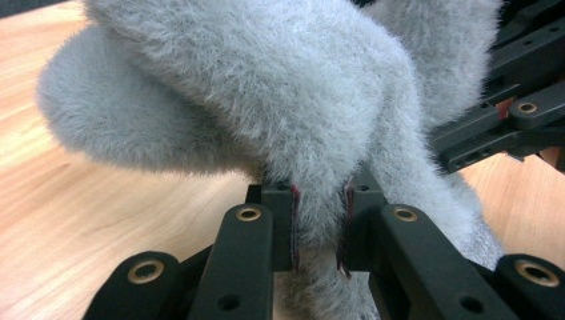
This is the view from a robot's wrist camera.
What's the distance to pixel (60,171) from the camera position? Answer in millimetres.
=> 225 mm
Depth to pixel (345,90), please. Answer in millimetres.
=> 81 mm
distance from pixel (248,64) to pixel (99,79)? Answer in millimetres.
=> 49 mm
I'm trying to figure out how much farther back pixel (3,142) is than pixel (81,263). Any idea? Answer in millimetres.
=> 33 mm
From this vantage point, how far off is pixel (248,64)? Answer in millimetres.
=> 77 mm
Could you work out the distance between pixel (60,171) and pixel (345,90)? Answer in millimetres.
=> 242 mm
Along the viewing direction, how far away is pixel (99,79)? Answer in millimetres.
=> 88 mm
